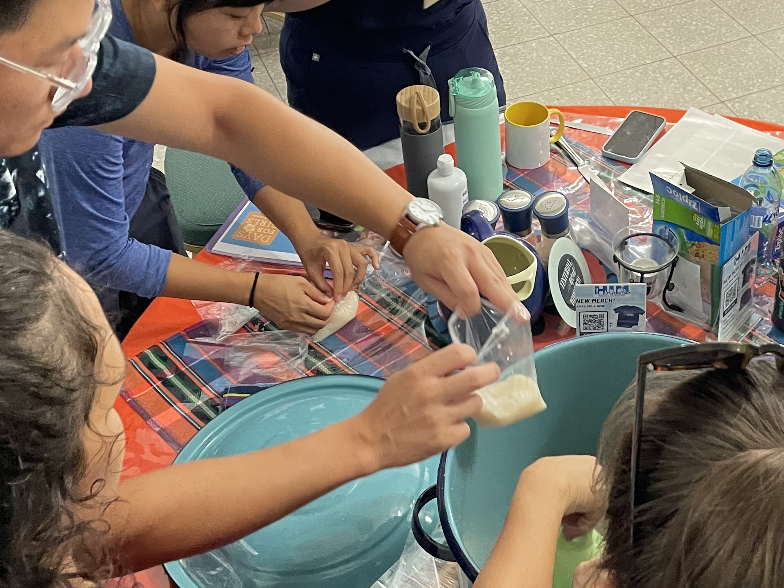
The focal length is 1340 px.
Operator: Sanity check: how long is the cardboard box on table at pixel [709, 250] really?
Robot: 0.20 metres.
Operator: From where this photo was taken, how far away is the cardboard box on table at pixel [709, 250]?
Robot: 1.55 metres.
